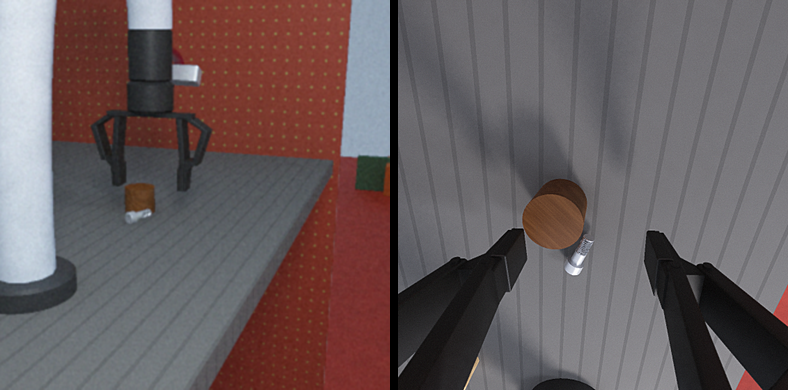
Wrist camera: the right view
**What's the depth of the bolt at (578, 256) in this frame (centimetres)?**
18.2

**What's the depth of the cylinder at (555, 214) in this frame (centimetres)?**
14.5

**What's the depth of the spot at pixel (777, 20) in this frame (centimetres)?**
13.2

